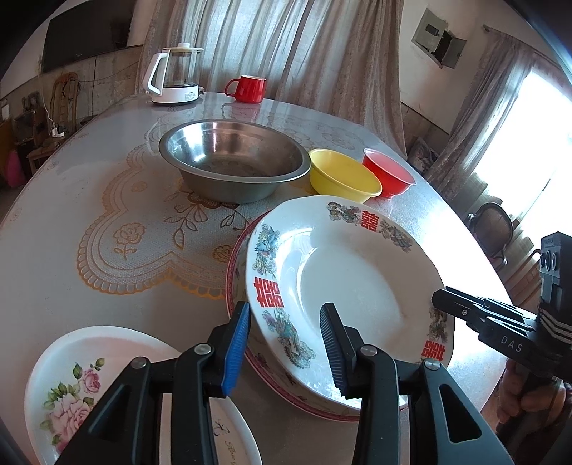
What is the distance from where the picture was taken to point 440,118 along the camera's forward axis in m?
1.863

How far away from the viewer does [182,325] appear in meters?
0.137

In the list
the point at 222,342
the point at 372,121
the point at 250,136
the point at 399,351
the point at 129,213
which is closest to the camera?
the point at 222,342

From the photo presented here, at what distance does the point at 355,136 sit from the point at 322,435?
726 millimetres

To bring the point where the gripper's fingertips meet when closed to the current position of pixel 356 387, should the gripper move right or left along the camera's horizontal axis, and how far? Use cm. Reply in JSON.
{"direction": "right", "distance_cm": 2.6}

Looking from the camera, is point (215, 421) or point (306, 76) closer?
point (215, 421)

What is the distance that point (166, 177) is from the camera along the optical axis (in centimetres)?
23.2

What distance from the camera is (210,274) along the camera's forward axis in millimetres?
170

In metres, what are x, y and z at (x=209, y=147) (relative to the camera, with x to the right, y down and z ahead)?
(-0.098, -0.135, 0.255)

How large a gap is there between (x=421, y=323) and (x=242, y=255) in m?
0.168

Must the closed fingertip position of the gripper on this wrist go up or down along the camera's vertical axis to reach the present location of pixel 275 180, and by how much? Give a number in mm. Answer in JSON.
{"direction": "up", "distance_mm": 96}

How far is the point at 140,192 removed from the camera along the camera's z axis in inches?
8.07

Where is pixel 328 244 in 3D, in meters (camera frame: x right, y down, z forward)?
(0.042, -0.005, 0.207)

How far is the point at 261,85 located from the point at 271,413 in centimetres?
73.2

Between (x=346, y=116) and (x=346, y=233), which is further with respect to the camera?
(x=346, y=116)

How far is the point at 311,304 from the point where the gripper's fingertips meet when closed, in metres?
0.044

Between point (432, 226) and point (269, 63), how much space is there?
171.5 cm

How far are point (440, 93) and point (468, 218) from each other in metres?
1.714

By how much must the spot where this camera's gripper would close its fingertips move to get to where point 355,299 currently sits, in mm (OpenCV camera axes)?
(62, 9, 53)

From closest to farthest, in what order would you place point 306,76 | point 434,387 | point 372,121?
point 434,387, point 306,76, point 372,121

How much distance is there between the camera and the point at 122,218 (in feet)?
0.576

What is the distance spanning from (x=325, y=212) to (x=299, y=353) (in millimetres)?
137

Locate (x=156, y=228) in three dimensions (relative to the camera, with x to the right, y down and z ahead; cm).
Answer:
(-12.1, -2.0, 18.2)

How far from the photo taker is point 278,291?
14.1 centimetres

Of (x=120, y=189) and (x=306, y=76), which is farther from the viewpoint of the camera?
(x=306, y=76)

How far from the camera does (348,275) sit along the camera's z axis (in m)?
0.197

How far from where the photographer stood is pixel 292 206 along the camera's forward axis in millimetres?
185
